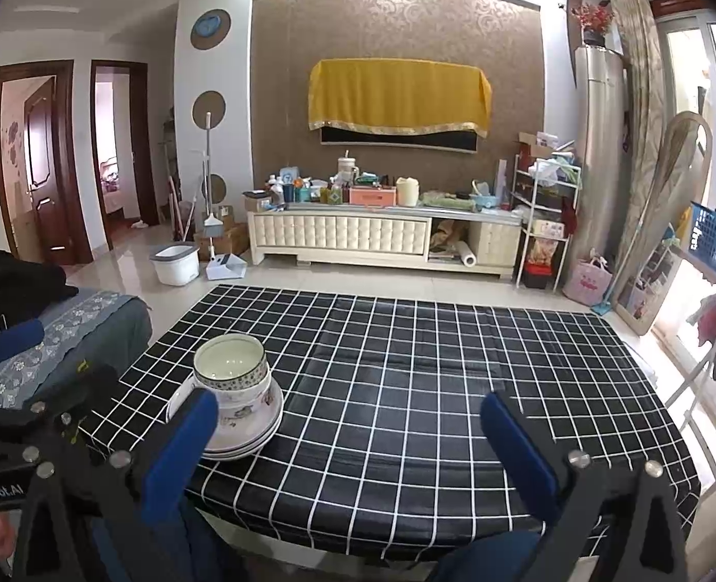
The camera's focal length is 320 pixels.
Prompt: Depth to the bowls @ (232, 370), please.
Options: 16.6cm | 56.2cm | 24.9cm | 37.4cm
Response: 37.4cm

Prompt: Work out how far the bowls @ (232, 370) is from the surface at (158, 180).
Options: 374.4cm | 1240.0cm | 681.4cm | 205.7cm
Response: 374.4cm

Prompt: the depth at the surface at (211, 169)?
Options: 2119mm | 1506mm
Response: 2119mm

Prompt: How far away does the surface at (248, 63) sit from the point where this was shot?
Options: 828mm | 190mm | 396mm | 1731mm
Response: 1731mm

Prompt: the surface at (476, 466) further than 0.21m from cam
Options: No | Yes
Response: Yes

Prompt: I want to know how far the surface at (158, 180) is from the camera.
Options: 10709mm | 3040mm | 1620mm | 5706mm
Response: 3040mm

